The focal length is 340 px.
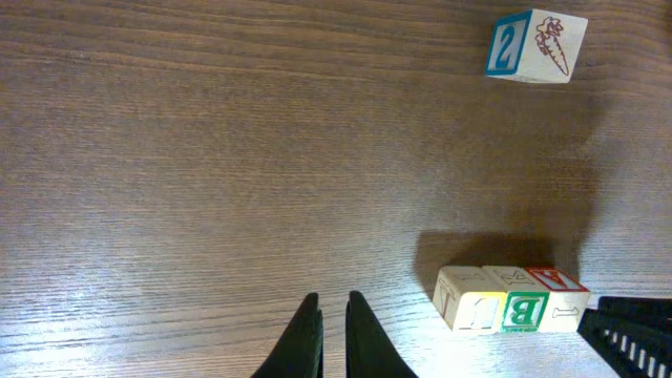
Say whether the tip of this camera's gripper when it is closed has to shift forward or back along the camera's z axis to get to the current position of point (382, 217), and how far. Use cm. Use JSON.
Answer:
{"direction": "forward", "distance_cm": 11.5}

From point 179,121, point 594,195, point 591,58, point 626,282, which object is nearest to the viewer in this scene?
point 179,121

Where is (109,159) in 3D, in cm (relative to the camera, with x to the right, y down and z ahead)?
(-11.9, -1.6, 17.6)

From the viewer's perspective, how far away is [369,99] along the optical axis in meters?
0.188

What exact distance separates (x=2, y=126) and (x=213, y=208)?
106 millimetres

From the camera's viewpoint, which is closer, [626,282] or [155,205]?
[155,205]

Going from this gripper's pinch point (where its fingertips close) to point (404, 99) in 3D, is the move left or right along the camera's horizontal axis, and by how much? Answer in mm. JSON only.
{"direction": "right", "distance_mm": 39}

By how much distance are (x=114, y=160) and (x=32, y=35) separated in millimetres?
64

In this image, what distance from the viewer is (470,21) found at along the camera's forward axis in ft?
0.602

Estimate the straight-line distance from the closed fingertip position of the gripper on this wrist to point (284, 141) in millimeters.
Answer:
114

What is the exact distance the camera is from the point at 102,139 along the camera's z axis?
0.567 feet

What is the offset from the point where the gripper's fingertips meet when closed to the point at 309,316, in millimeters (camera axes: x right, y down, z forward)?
(-5, -5, -18)

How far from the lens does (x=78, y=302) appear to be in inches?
7.73

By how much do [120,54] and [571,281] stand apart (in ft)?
0.973

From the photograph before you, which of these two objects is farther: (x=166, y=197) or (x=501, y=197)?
(x=501, y=197)

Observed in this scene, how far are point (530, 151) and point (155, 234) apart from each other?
0.755ft

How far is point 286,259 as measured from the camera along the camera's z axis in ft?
0.684

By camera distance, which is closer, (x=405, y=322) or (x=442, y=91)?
(x=442, y=91)

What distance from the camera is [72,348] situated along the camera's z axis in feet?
0.670

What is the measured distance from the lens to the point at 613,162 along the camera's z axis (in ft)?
0.736

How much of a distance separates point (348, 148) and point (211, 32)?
9.1 cm

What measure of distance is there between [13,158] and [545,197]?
30.6 centimetres

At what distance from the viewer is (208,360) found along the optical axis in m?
0.221

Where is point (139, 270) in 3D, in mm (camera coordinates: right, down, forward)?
(-115, 47, 196)

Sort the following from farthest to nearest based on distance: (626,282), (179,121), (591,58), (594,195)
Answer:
1. (626,282)
2. (594,195)
3. (591,58)
4. (179,121)

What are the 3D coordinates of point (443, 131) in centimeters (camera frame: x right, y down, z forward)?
(6.2, -3.4, 20.0)

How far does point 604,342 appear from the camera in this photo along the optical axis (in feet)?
0.704
